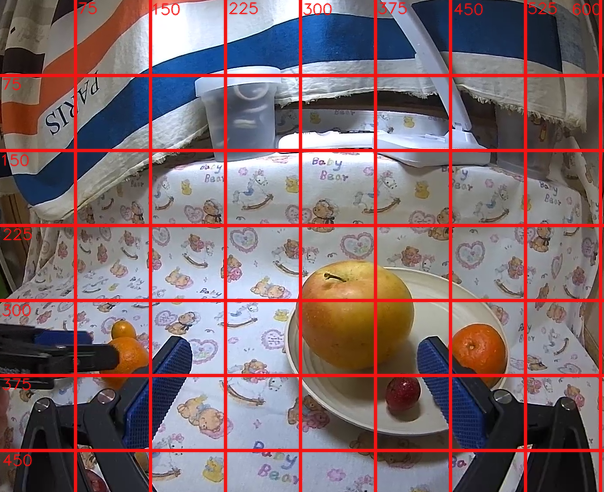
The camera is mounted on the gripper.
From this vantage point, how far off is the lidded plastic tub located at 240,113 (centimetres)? 27.0
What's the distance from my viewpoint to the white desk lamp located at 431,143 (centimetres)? 23.4
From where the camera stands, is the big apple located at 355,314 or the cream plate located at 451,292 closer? big apple
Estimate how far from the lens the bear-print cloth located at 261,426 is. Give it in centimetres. 15.8
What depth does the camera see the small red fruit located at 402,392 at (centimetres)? 15.1
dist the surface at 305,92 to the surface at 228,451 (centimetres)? 35.8
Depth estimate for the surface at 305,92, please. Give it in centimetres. 28.8
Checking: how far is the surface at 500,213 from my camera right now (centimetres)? 23.8
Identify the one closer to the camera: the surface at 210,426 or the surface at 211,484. surface at 211,484
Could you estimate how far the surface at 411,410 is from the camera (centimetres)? 15.6
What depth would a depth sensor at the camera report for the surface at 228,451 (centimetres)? 13.8
